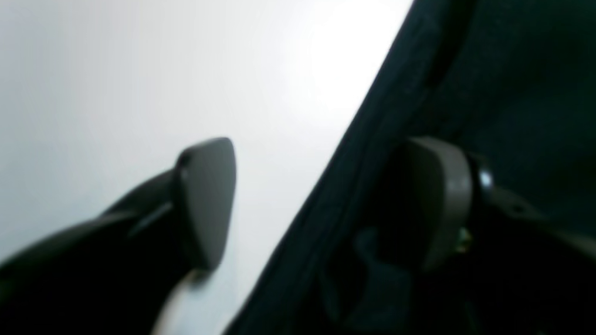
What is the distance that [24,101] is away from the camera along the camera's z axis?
0.12 m

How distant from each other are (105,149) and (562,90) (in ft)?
0.58

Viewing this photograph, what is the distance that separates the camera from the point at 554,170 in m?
0.12

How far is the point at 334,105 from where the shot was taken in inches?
4.88

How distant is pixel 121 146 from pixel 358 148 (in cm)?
8.6

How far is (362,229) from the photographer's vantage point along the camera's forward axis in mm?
105

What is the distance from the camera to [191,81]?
0.409 ft

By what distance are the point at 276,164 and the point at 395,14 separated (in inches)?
3.00

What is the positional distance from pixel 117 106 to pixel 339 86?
0.08 metres

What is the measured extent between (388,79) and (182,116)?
78 mm

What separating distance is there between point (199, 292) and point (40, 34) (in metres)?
0.11

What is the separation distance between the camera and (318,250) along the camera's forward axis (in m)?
0.10

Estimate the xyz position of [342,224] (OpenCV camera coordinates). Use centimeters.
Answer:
(1.5, 1.9, 10.5)

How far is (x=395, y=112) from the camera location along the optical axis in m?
0.11

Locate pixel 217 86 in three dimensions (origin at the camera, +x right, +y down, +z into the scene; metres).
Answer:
(-0.030, -0.030, 0.125)

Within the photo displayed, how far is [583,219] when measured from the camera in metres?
0.12

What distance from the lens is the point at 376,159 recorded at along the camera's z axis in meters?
0.11

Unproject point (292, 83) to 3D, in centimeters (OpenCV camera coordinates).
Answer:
(-0.2, -3.2, 12.5)
